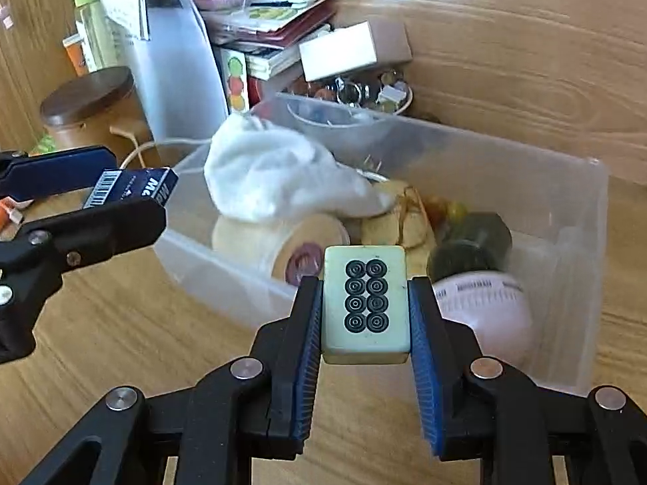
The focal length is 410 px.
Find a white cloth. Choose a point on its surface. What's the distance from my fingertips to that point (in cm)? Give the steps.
Where the fingertips would meet: pixel (363, 304), depth ≈ 12.9 cm
White cloth: pixel (265, 172), depth ≈ 21.9 cm
Forward = object depth − fingertip depth = 21.9 − 12.9 = 9.0 cm
Right of the fingertips ≈ -5.2 cm
Down from the fingertips ≈ -4.6 cm
Distance = √(forward² + right² + down²) = √(9.0² + (-5.2)² + (-4.6)²) = 11.4 cm
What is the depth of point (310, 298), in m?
0.110
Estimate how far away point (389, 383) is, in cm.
19.4
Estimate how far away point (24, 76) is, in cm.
33.2
